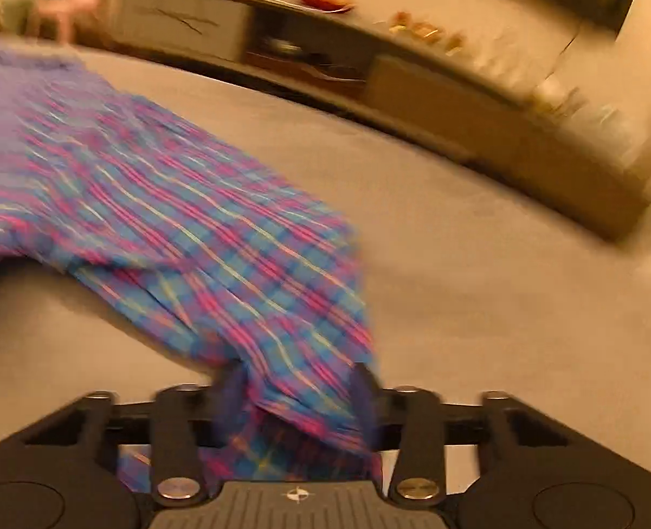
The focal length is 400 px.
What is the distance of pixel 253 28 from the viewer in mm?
1358

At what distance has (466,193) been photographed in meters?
0.34

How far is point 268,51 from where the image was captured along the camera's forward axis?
4.611 ft

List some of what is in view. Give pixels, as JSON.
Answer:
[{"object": "grey tabletop", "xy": [492, 302]}]

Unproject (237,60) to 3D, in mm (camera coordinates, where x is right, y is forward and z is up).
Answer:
(-319, 1344, 760)

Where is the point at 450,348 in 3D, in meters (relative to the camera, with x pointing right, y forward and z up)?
(0.063, 0.194, -0.042)

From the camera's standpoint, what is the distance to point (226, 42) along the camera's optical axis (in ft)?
4.24

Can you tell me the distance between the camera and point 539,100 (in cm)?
131.3

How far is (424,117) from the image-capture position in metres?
1.27

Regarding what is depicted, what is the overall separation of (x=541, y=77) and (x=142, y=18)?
5.361 feet

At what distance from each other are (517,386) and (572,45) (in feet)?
5.62

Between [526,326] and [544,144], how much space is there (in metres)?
1.25

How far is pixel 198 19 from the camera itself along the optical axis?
4.081 feet

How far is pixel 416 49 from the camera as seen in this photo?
118.3cm

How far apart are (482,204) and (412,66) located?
41.00 inches
